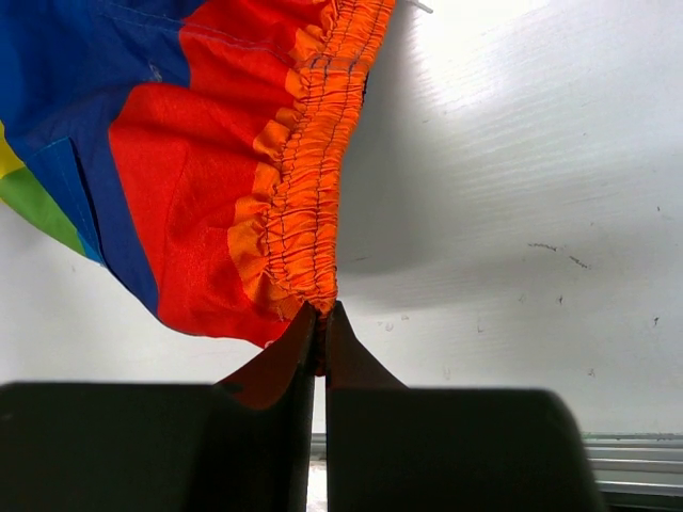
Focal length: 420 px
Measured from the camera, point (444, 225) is 261 millimeters away.
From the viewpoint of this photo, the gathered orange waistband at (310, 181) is 153 millimeters away.
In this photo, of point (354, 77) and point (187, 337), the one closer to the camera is point (354, 77).
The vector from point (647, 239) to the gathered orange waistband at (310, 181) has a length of 191 millimeters.
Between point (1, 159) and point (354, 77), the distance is 225 millimeters.
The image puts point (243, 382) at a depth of 78 millimeters.
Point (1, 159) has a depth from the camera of 248 millimeters.
